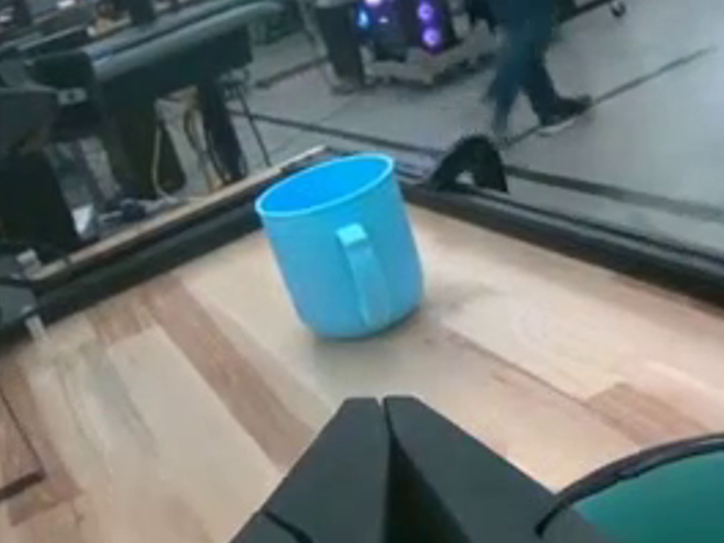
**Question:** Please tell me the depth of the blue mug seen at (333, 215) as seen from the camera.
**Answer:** I'd say 48.8 cm.

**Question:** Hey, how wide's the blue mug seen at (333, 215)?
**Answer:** Close to 7.9 cm.

